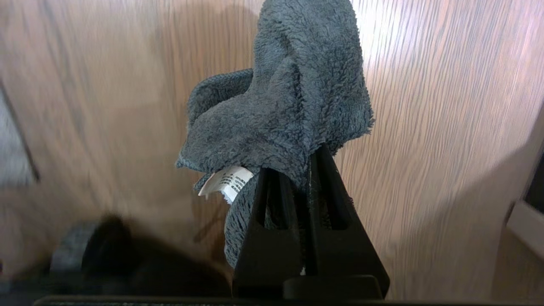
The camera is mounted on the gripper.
depth of the surface at [473, 211] - 53.4 cm
the surface at [483, 187] to the surface at [379, 211] dist - 20.2 cm
spatial distance the surface at [270, 30] to the surface at [518, 174] - 60.9 cm
the surface at [63, 71]/the surface at [518, 174] closer to camera - the surface at [63, 71]
nearest pick (the surface at [483, 187], the surface at [97, 262]) - the surface at [97, 262]
the surface at [379, 211] depth estimate - 53.0 cm
measured distance the surface at [63, 71] to the surface at [473, 211] - 78.0 cm
the surface at [270, 30] z-depth - 12.2 cm
